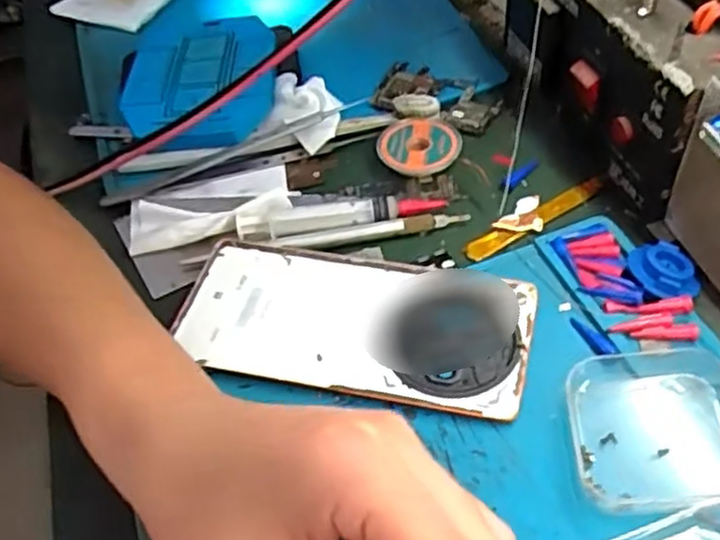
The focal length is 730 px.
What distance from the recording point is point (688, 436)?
27.7 centimetres

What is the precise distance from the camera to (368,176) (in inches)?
16.01

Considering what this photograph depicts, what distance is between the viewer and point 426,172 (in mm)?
400

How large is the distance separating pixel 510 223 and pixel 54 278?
21.3 centimetres

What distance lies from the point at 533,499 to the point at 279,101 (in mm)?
279

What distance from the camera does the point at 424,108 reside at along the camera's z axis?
42.5 centimetres

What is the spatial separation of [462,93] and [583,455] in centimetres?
24.5

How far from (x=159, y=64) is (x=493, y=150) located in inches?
8.50

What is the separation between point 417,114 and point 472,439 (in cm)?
20.6

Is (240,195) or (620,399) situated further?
(240,195)

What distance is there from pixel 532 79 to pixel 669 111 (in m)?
0.105

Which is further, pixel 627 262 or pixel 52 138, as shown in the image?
pixel 52 138

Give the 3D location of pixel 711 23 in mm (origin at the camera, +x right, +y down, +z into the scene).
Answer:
(150, -105, 313)

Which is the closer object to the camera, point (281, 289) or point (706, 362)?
point (706, 362)

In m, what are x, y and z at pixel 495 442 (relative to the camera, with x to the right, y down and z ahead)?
(0.055, 0.069, 0.290)

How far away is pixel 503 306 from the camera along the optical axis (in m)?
0.326

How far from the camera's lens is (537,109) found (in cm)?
41.2

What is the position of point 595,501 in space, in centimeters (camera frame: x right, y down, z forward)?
(8.9, 8.7, 26.8)

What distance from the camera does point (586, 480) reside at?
0.898 feet

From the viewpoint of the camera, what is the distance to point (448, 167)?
1.305ft

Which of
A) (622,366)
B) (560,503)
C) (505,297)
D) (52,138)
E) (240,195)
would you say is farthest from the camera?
(52,138)

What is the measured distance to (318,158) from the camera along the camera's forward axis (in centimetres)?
42.2

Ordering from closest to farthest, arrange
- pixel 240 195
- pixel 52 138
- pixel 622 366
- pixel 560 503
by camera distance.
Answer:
pixel 560 503
pixel 622 366
pixel 240 195
pixel 52 138
